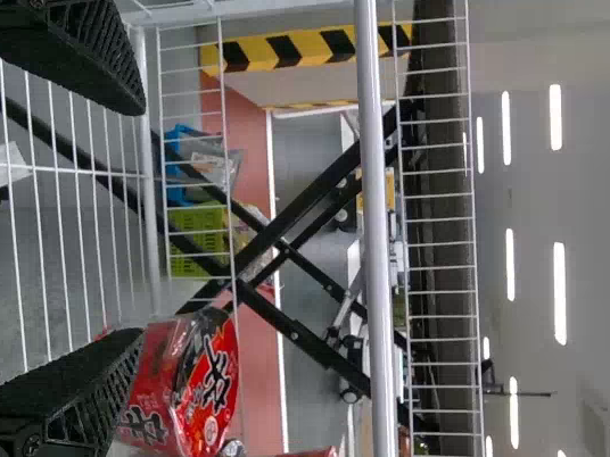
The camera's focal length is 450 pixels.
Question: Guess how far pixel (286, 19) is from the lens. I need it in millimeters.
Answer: 1517 millimeters.

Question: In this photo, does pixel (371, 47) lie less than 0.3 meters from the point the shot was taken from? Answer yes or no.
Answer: Yes.

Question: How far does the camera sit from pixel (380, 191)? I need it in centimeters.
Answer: 23 centimeters.

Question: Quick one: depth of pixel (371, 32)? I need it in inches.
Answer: 9 inches.

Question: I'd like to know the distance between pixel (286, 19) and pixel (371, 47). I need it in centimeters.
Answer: 143 centimeters.

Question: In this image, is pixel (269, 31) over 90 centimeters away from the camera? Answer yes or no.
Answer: Yes.

